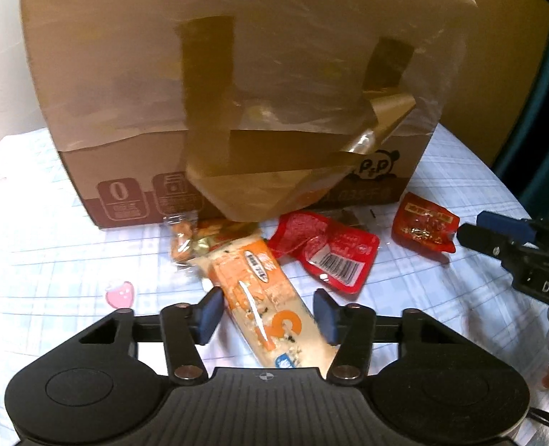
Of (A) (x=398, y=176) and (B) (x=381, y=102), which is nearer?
(B) (x=381, y=102)

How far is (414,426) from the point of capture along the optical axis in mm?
37

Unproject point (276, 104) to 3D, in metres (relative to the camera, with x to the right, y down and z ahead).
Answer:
(0.001, -0.071, 0.149)

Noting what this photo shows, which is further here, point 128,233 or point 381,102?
point 128,233

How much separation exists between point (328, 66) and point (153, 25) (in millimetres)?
100

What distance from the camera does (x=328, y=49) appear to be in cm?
12.7

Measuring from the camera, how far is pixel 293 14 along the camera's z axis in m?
0.108

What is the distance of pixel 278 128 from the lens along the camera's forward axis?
158 millimetres

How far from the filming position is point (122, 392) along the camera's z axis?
0.151 feet

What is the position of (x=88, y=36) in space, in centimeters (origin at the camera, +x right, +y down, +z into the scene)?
(-9.6, -9.9, 8.8)

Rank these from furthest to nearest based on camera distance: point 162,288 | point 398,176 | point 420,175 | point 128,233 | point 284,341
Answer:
point 420,175, point 398,176, point 128,233, point 162,288, point 284,341

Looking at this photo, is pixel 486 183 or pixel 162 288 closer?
pixel 162 288

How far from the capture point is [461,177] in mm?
277

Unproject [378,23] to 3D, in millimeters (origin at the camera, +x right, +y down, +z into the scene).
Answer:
(60, -116, 115)

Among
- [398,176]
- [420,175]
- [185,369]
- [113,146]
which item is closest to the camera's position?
[185,369]

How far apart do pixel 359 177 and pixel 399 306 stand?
108 millimetres

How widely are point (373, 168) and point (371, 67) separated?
9.1 cm

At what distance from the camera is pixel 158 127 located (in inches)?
5.69

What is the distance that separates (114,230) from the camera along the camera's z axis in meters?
0.195

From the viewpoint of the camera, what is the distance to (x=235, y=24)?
108 mm

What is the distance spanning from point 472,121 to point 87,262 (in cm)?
74.3

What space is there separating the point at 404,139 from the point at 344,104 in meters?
0.069

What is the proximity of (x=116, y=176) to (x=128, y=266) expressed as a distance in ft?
0.216
